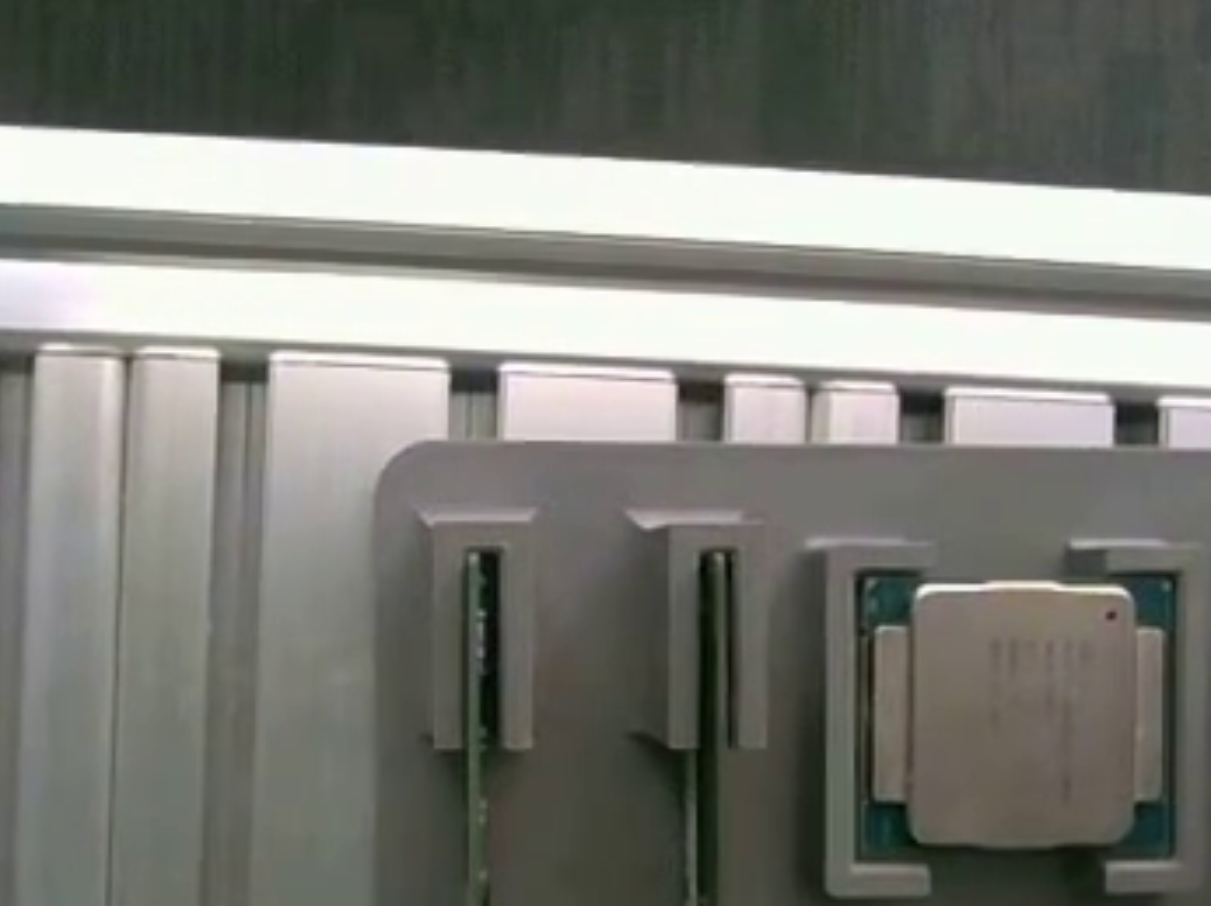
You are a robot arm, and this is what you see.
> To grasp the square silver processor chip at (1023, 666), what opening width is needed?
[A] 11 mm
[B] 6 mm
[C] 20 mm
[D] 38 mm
[D] 38 mm
